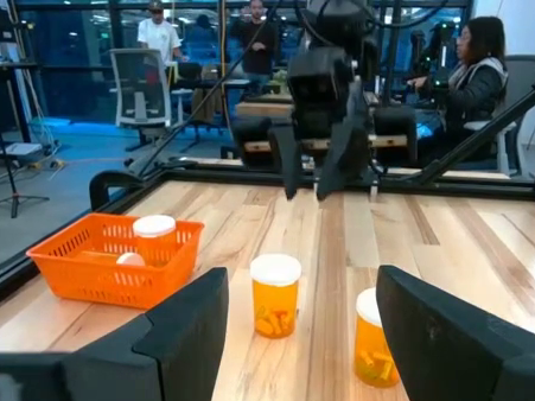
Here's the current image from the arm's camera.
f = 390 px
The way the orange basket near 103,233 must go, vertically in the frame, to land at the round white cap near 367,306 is down.
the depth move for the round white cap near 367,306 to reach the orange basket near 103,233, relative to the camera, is farther
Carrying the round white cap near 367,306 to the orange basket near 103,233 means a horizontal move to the left in the frame.
